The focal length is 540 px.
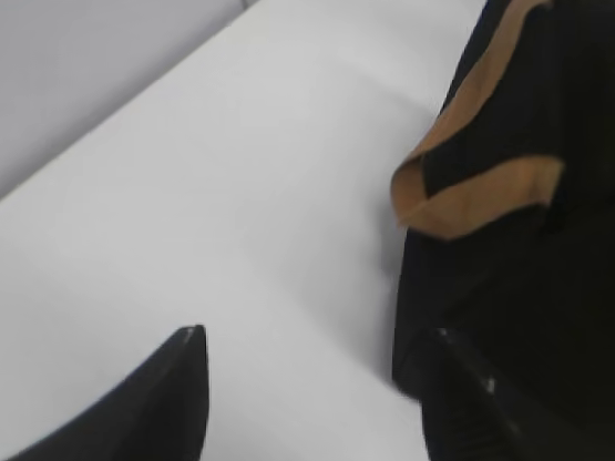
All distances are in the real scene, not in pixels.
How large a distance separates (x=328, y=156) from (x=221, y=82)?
0.13 metres

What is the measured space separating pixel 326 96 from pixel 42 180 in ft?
0.83

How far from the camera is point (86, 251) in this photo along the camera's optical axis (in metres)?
0.42

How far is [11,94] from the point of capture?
0.42m

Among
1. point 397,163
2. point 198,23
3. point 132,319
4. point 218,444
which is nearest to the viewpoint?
point 218,444

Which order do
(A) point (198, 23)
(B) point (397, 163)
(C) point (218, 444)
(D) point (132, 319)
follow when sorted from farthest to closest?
(A) point (198, 23)
(B) point (397, 163)
(D) point (132, 319)
(C) point (218, 444)

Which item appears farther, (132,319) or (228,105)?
(228,105)

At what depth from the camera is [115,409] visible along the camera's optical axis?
8.3 centimetres

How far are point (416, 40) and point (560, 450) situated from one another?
19.39 inches

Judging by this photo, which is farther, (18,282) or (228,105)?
(228,105)

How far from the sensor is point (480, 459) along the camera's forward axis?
0.09m

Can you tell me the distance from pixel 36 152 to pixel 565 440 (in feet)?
1.57

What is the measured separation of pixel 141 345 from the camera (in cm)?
38.2

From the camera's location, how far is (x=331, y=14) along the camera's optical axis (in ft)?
1.77

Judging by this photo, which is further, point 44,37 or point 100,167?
point 100,167

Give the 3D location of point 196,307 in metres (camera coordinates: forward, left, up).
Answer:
(0.393, 0.080, -0.055)

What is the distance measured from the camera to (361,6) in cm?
54.4

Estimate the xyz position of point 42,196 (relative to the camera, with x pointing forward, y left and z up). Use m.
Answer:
(0.451, 0.219, 0.028)

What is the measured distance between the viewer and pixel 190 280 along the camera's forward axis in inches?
15.90

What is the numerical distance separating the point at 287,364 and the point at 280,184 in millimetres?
147

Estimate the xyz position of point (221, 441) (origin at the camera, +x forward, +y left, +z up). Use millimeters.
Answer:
(348, 55, -133)

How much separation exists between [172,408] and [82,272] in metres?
0.35

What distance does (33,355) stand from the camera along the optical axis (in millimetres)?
384
